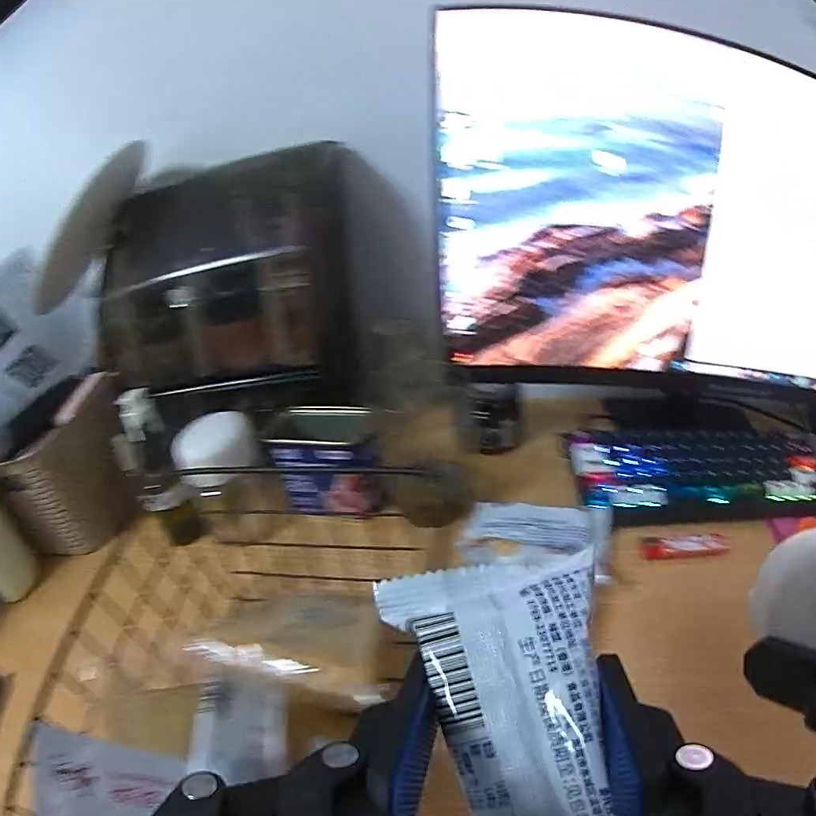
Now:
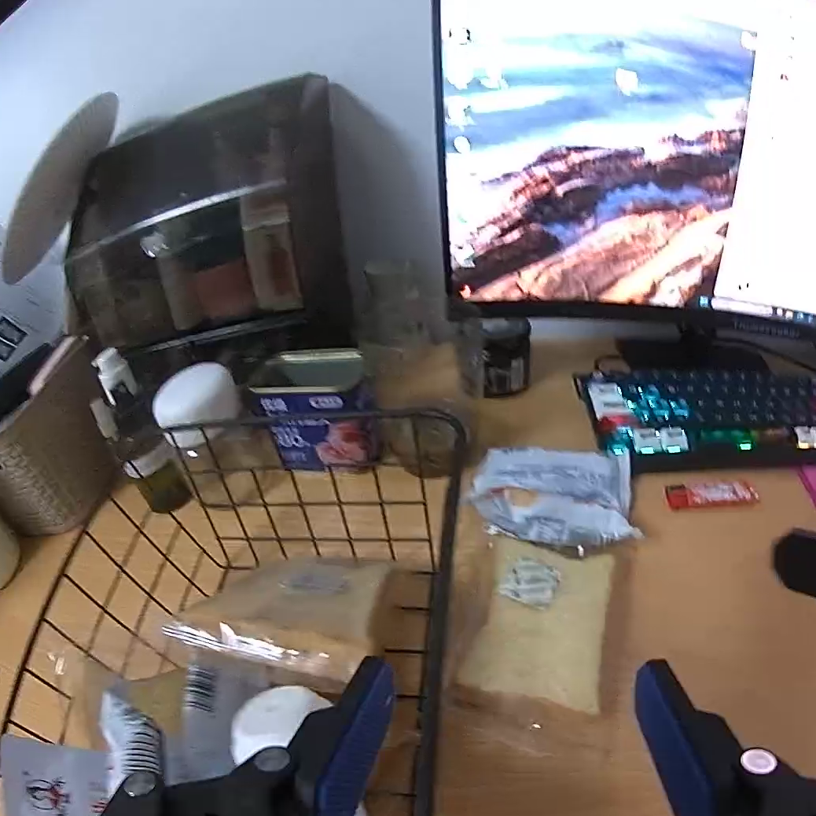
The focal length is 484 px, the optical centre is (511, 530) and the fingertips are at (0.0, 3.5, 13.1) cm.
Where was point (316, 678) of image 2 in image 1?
[322, 695]
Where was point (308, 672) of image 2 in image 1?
[315, 690]
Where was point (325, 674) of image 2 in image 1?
[334, 691]
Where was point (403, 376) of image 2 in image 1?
[405, 432]
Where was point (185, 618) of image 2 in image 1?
[201, 639]
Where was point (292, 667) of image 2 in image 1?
[302, 684]
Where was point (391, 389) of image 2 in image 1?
[394, 443]
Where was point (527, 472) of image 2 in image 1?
[510, 525]
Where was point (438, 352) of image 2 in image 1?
[437, 411]
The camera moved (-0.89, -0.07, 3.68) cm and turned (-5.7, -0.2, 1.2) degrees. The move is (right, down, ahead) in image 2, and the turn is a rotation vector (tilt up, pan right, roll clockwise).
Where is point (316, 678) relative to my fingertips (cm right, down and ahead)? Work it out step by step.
In image 1: (322, 695)
Lens distortion: too large to triangulate
Depth by eye ≈ 17.2 cm
Right of the camera ≈ -7.6 cm
Down from the camera ≈ 5.8 cm
Offset = (right, down, depth) - fingertips = (-7.6, 5.8, 17.2) - (0.0, 3.5, 13.1) = (-7.6, 2.3, 4.1) cm
Between the fingers? no
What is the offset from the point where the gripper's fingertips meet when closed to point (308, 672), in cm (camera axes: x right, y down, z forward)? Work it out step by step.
In image 1: (315, 690)
Lens distortion: too large to triangulate
Depth by eye ≈ 17.2 cm
Right of the camera ≈ -8.0 cm
Down from the camera ≈ 5.6 cm
Offset = (right, down, depth) - fingertips = (-8.0, 5.6, 17.2) - (0.0, 3.5, 13.1) = (-8.0, 2.1, 4.1) cm
Between the fingers? no
